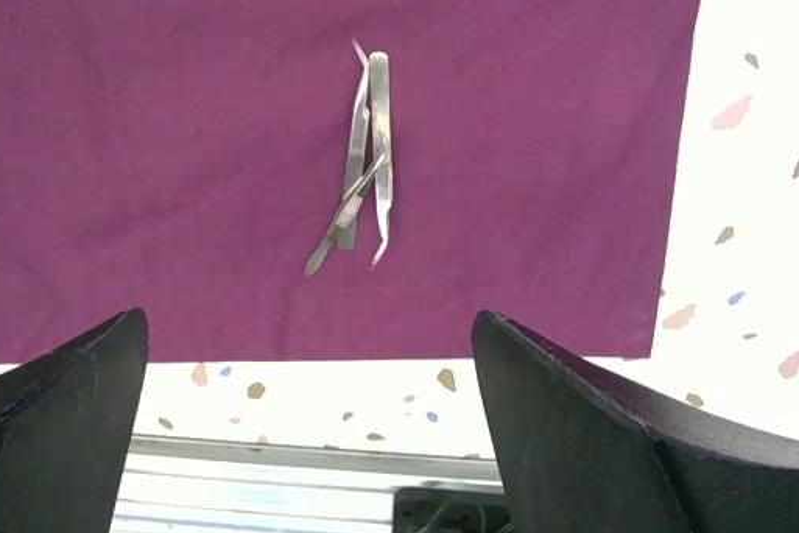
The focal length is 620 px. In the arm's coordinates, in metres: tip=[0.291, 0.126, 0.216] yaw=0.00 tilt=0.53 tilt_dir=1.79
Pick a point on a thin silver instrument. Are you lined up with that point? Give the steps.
Thin silver instrument: at (355, 194)
Going straight down, the gripper lands at: (359, 153)
Gap right in the picture ≈ -0.001 m
Gap up in the picture ≈ -0.023 m
Picture right, in the arm's axes = (cos(yaw), sin(yaw)) = (cos(0.00), sin(0.00)) = (1.000, 0.000)
Picture up, in the arm's axes = (-sin(yaw), cos(yaw)) = (0.000, 1.000)
Move = gap right · picture right + gap up · picture up = -0.001 · (1.000, 0.000) + (-0.023) · (0.000, 1.000) = (-0.001, -0.023) m
Target = tip + move = (0.291, 0.126) + (-0.001, -0.023) = (0.290, 0.103) m
Length of the move = √((-0.001)² + (-0.023)²) = 0.023 m
Lined up (within 0.02 m)? 0.023 ≥ 0.02, so no
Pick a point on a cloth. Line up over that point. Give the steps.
Cloth: at (86, 69)
Going straight down, the gripper lands at: (359, 153)
Gap right in the picture ≈ -0.152 m
Gap up in the picture ≈ 0.042 m
Picture right, in the arm's axes = (cos(yaw), sin(yaw)) = (cos(0.00), sin(0.00)) = (1.000, 0.000)
Picture up, in the arm's axes = (-sin(yaw), cos(yaw)) = (0.000, 1.000)
Move = gap right · picture right + gap up · picture up = -0.152 · (1.000, 0.000) + 0.042 · (0.000, 1.000) = (-0.152, 0.042) m
Target = tip + move = (0.291, 0.126) + (-0.152, 0.042) = (0.139, 0.168) m
Length of the move = √((-0.152)² + 0.042²) = 0.158 m
Lined up already (within 0.02 m)? 0.158 ≥ 0.02, so no
